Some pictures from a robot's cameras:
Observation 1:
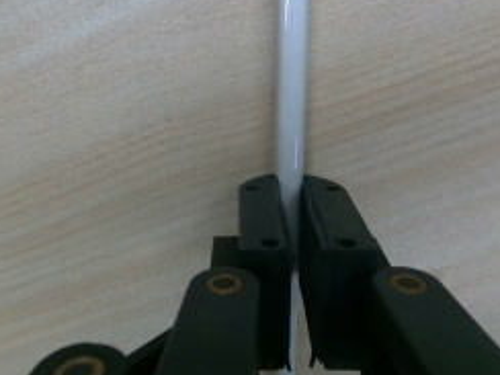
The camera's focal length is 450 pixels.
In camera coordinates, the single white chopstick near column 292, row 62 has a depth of 0.099 meters.
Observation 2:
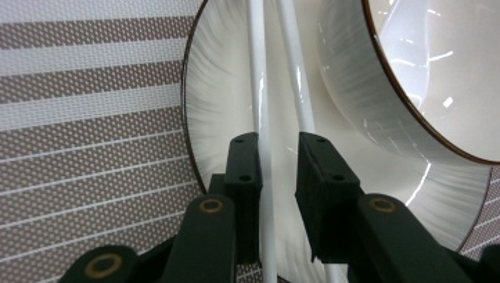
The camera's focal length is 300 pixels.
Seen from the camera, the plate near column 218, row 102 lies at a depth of 0.142 meters.
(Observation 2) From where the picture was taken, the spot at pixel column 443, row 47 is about 0.152 meters away.
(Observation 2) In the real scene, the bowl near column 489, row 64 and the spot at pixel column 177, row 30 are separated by 0.156 meters, point to point.
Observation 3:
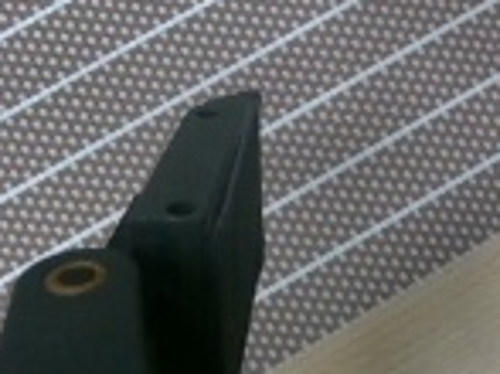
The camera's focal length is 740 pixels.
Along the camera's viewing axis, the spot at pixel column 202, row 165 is 0.082 meters out.
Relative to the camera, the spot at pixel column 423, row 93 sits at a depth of 0.133 meters.
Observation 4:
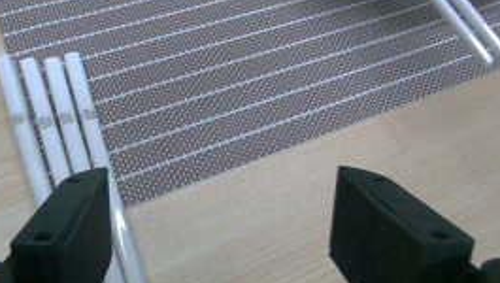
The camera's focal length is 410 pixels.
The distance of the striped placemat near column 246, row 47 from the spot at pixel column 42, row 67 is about 0.097 meters.
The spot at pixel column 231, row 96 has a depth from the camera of 0.191 meters.
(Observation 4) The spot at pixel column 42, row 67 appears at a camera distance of 0.177 meters.
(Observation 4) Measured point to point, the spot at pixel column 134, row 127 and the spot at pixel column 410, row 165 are 0.124 meters apart.
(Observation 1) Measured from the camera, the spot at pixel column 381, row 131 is 0.105 meters away.
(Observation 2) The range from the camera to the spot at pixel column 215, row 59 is 0.140 meters.
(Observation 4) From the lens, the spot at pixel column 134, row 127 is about 0.173 meters away.
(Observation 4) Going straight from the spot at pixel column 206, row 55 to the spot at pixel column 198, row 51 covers 0.004 meters.
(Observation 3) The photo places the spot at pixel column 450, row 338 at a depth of 0.136 meters.
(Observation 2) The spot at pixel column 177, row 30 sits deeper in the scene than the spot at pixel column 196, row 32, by 0.030 meters.
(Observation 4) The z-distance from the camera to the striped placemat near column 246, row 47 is 0.207 meters.
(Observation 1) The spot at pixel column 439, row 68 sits 0.101 meters from the camera.
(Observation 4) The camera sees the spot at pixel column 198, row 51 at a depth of 0.200 meters.
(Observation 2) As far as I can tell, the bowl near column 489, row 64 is 0.146 meters from the camera.
